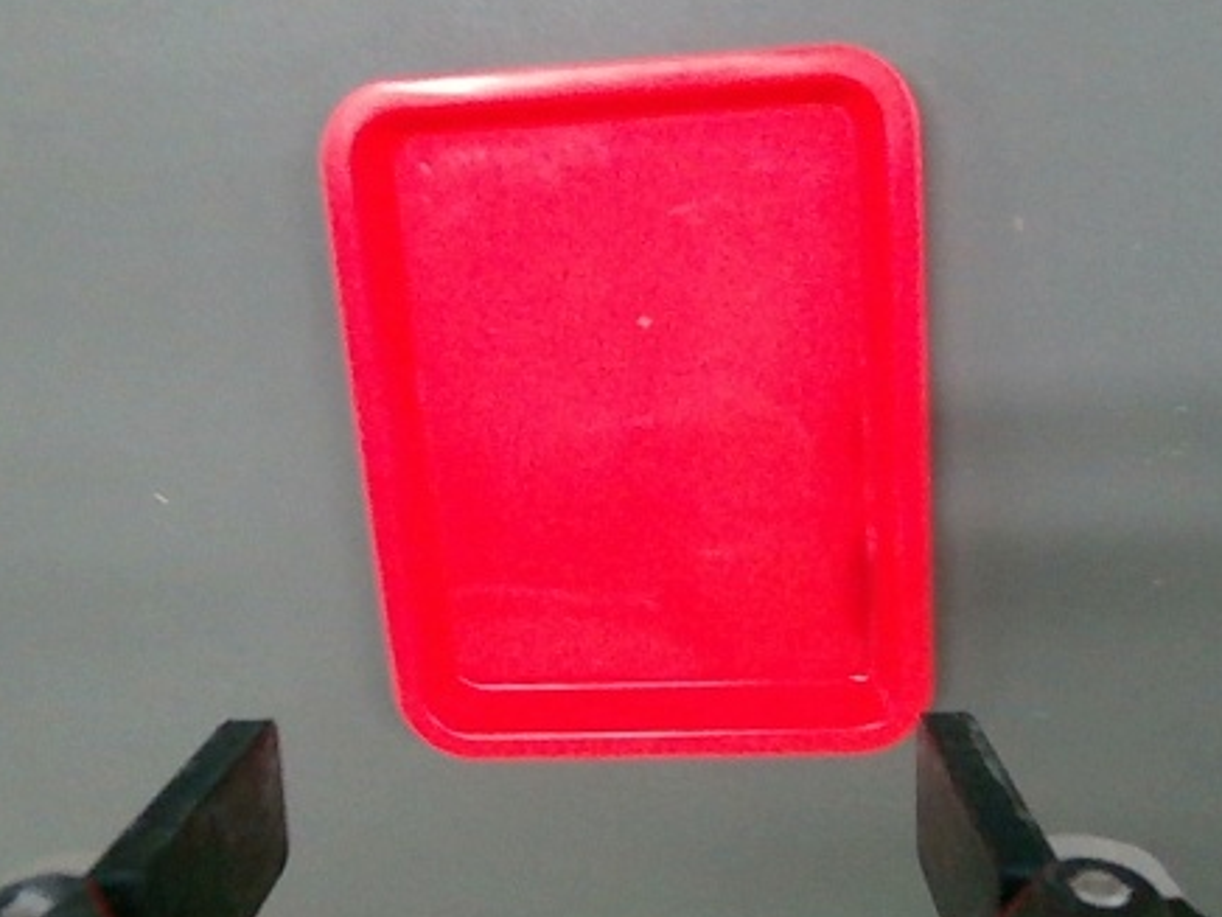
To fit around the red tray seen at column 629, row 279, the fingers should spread 10 in.
